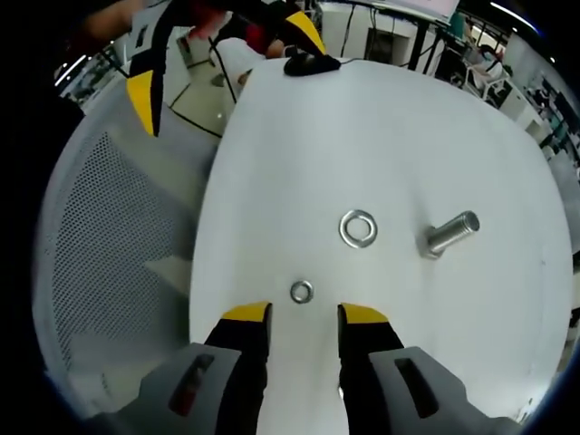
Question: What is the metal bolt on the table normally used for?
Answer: It is normally used to fasten parts together, often with a nut.

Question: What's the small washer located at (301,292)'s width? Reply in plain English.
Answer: The small washer located at (301,292) has a width of 1.9cm.

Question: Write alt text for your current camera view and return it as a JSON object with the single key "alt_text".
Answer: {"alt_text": "Wide-angle view past black and yellow gripper fingers of a white table holding a metal bolt and two metal rings."}

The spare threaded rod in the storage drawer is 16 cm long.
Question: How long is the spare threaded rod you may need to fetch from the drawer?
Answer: 16 cm

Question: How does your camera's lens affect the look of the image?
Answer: The wide-angle lens bends straight edges into curves and leaves the corners dark.

